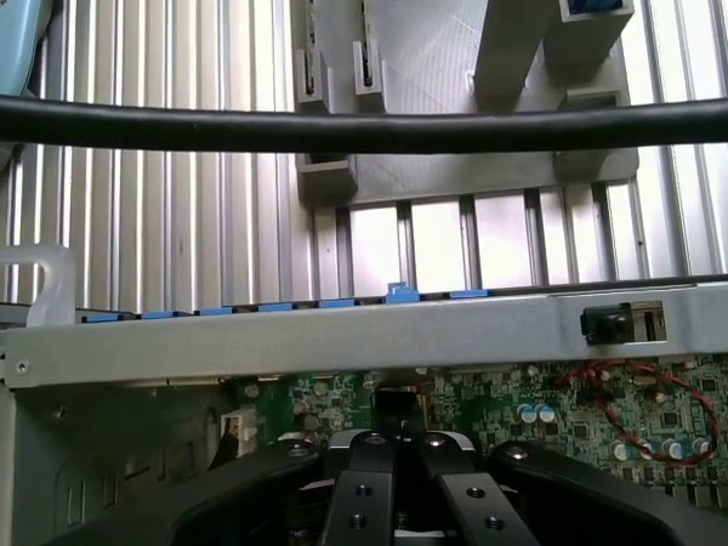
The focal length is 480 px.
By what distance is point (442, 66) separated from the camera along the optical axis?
0.307m

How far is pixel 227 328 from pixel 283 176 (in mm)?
205

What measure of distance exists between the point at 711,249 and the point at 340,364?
26.3cm

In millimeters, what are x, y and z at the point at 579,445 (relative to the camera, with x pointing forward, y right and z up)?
(253, 115, -92)

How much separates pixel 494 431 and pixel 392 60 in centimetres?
23.7

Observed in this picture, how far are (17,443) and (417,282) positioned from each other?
0.214 m

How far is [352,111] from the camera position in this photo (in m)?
0.308

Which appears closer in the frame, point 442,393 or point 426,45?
point 442,393

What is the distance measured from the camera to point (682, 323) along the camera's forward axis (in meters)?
0.117

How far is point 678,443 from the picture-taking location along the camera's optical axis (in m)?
0.241

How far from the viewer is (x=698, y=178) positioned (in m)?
0.286

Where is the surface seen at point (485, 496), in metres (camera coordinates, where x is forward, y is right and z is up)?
(0.087, 0.022, -0.041)

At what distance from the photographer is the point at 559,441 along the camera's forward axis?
0.836 feet

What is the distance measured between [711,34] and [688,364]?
207 mm

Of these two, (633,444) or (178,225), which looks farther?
(178,225)

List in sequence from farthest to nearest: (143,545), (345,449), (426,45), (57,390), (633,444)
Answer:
(426,45) > (633,444) > (57,390) > (345,449) > (143,545)

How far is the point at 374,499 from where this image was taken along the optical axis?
3.38 inches

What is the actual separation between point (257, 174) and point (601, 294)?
24.8cm

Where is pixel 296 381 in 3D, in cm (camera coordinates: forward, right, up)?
(27.9, -4.0, -6.4)

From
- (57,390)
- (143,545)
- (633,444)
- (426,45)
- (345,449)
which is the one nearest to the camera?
(143,545)

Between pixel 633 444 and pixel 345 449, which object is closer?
pixel 345 449

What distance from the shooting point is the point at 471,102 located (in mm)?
301

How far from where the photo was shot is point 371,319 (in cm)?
12.5
